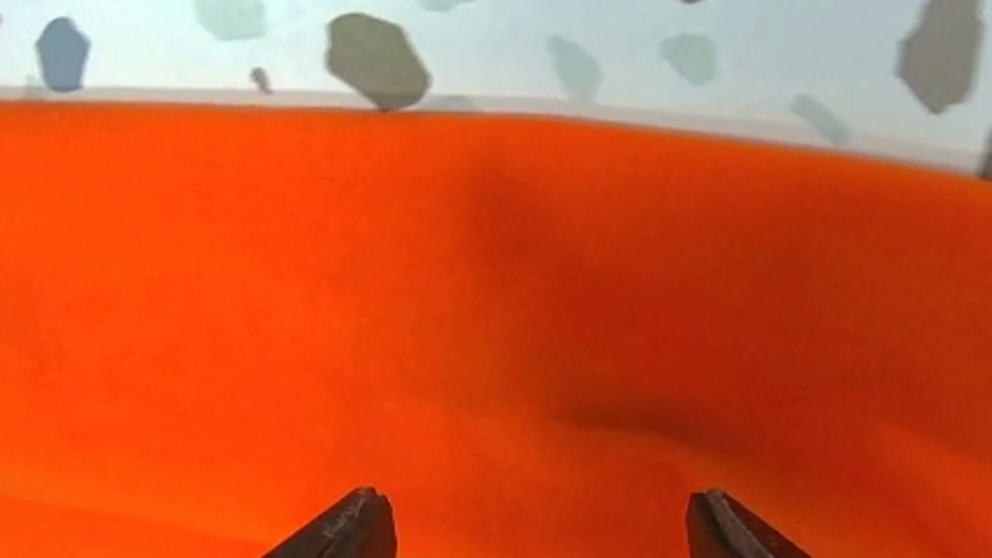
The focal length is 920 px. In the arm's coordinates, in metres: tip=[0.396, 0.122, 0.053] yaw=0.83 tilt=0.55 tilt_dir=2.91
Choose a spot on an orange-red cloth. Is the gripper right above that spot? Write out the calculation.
Orange-red cloth: pixel (101, 345)
Where the gripper would land: (588, 423)
Error right in the picture ≈ -0.113 m
Error up in the picture ≈ 0.005 m
Picture right, in the arm's axes = (cos(yaw), sin(yaw)) = (cos(0.83), sin(0.83)) = (0.675, 0.738)
Picture up, in the arm's axes = (-sin(yaw), cos(yaw)) = (-0.738, 0.675)
Move = error right × picture right + error up × picture up = -0.113 × (0.675, 0.738) + 0.005 × (-0.738, 0.675) = (-0.080, -0.080) m
Goal = tip + move = (0.396, 0.122) + (-0.080, -0.080) = (0.316, 0.042) m
Distance to move = √((-0.080)² + (-0.080)²) = 0.113 m
Lined up (within 0.02 m)? 0.113 ≥ 0.02, so no
